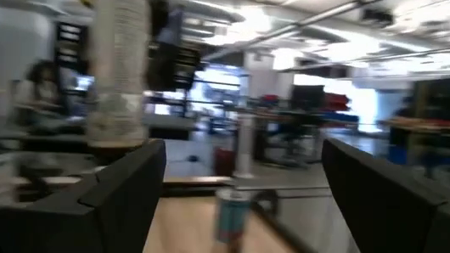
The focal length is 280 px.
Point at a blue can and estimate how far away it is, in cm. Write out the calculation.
Pixel: (233, 199)
Edge pixels: (216, 219), (245, 220)
Size in pixels = sqrt((245 - 216)**2 + (220 - 219)**2) = 29 px
Actual size ~ 4.6 cm
Depth = focal length * actual size / size in pixels = 280 * 4.6 / 29 = 44.4 cm
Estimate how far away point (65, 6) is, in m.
4.711
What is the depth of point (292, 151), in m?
5.023
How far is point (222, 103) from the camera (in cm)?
556.1
